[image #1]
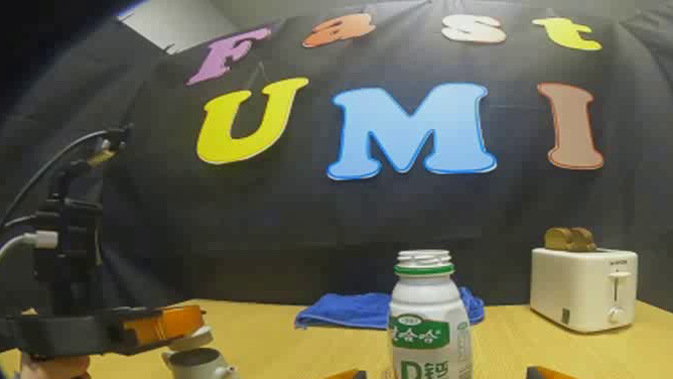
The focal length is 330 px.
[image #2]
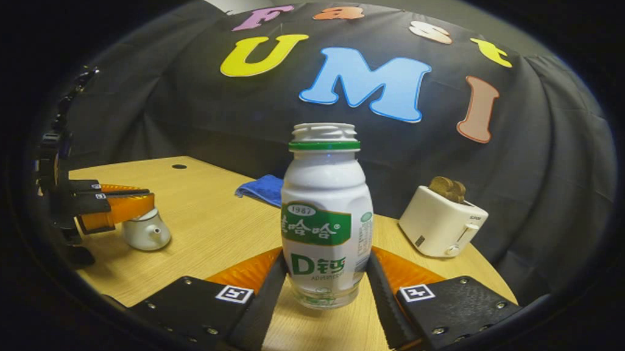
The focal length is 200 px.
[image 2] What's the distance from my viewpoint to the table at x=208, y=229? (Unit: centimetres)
28
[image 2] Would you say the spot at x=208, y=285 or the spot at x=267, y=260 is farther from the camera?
spot at x=267, y=260
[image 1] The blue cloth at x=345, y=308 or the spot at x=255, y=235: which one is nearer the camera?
blue cloth at x=345, y=308
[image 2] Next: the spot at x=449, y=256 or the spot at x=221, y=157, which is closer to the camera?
spot at x=449, y=256
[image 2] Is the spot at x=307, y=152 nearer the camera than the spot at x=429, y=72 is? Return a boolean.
True
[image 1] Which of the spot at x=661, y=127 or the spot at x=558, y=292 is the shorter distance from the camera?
spot at x=558, y=292
